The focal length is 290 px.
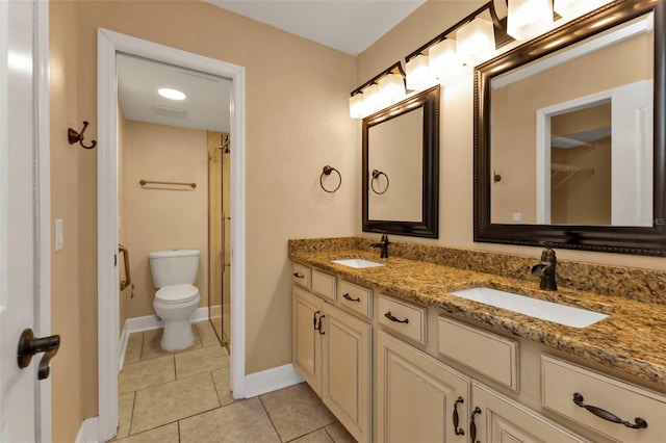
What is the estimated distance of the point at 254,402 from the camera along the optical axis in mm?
1823

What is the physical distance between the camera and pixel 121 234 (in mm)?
2723

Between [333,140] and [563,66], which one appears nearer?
[563,66]

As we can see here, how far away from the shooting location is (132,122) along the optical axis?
2.98m

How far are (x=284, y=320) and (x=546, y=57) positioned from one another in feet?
6.63

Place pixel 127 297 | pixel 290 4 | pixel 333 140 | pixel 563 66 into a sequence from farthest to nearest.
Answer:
pixel 127 297, pixel 333 140, pixel 290 4, pixel 563 66

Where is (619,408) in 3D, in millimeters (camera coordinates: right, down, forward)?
(583, 380, 592)

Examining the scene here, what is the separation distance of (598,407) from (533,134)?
1045mm

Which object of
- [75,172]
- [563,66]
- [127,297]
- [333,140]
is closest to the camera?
[563,66]

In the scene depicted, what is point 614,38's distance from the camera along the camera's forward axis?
1.03m

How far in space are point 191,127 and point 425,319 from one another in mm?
3228

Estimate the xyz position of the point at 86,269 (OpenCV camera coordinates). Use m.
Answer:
(-1.26, 0.25, 1.49)

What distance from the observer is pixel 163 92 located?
2.41m

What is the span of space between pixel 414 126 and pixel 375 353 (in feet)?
4.38

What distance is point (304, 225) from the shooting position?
2098 mm

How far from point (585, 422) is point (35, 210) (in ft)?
4.22

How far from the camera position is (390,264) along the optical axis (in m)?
1.66

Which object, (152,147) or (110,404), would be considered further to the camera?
(152,147)

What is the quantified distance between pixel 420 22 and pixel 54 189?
2.01 meters

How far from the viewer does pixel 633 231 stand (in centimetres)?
98

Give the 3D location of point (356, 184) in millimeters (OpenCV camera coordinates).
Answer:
(186, -293, 2312)

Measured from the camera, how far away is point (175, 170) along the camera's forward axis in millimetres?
3170

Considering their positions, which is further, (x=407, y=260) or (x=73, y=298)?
(x=407, y=260)
